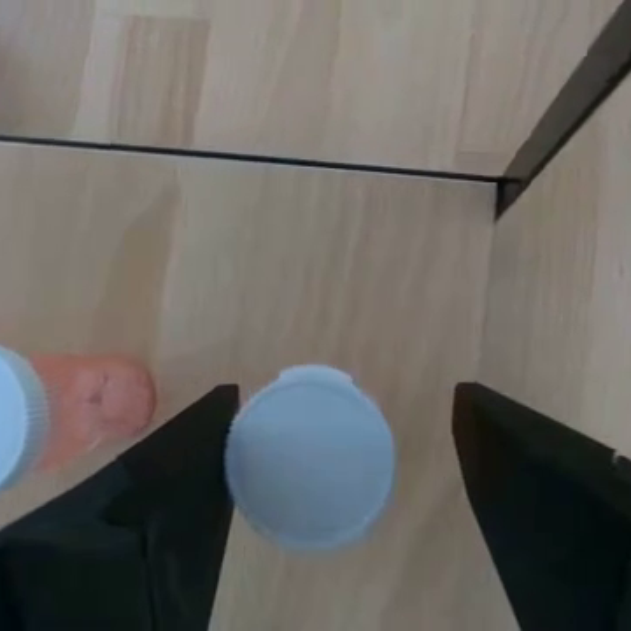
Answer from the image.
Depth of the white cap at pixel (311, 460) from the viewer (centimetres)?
8.0 cm or so.
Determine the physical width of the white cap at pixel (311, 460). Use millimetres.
Maybe 24 mm.
